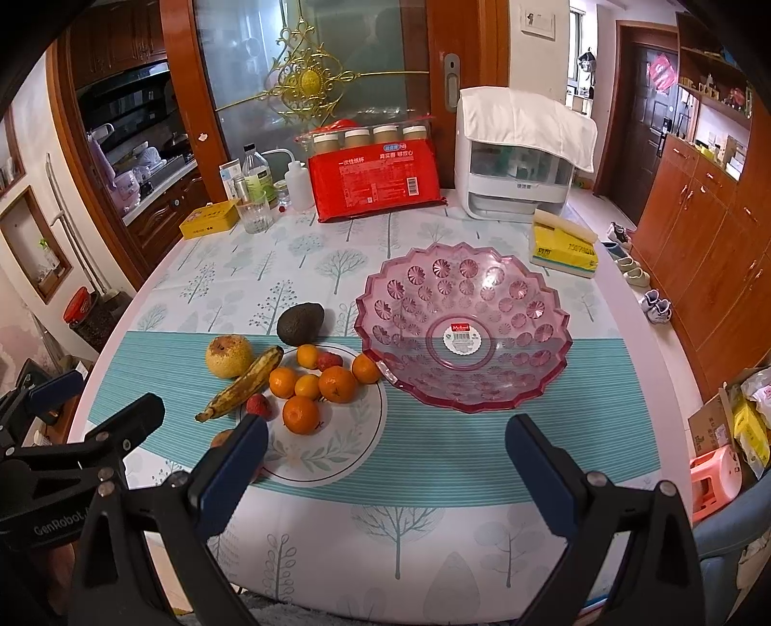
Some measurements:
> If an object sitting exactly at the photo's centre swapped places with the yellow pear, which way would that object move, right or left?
left
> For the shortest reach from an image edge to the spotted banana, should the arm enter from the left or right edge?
left
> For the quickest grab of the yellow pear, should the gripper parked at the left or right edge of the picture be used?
left
